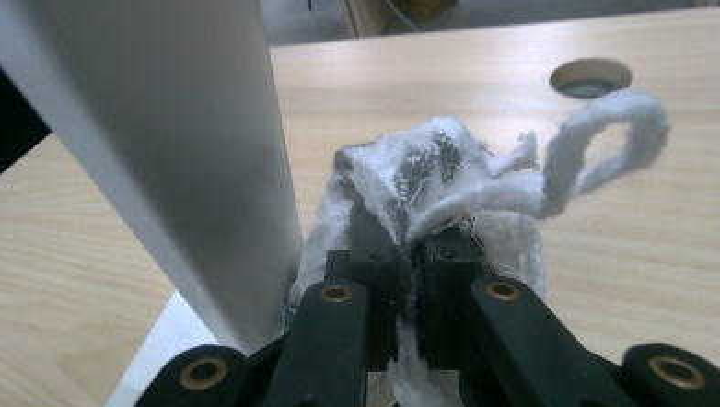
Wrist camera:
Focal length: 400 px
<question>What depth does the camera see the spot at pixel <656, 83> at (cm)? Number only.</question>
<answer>25.5</answer>
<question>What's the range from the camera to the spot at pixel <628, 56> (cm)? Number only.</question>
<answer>28.0</answer>
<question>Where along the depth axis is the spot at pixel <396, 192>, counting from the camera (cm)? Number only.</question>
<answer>9.2</answer>
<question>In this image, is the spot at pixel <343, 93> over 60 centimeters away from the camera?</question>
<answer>No</answer>
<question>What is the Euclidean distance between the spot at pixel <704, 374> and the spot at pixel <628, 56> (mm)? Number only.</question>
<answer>297</answer>
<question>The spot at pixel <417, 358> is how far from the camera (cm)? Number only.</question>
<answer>8.7</answer>
